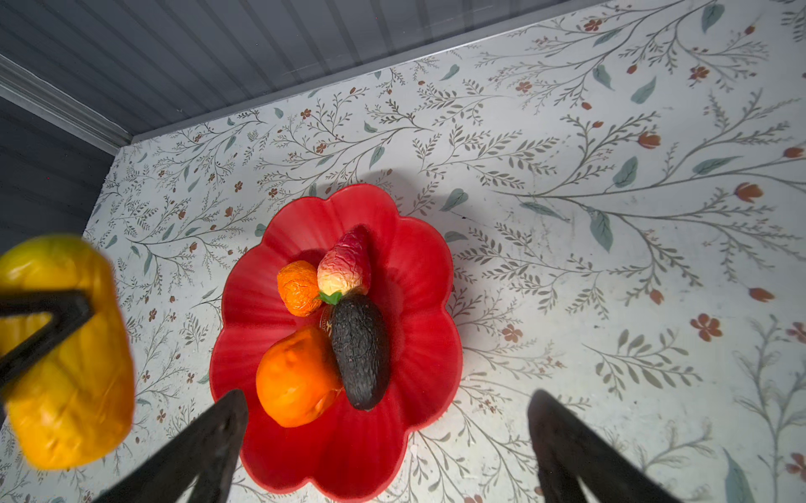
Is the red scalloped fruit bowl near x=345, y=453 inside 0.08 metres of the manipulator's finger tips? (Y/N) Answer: N
